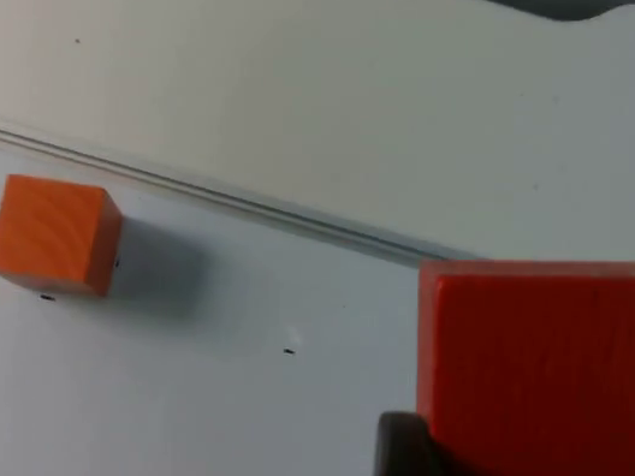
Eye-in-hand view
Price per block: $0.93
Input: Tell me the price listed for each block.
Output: Each block is listed at $0.93.
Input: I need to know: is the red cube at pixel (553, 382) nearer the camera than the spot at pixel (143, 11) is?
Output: Yes
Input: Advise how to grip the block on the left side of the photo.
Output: Squeeze it gently by opposite sides.
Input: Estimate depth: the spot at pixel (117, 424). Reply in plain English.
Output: The depth is 0.391 m.
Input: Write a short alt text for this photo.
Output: An orange block and a closer red block seen against a pale surface with a long seam.
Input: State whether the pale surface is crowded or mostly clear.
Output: The pale surface is mostly clear.
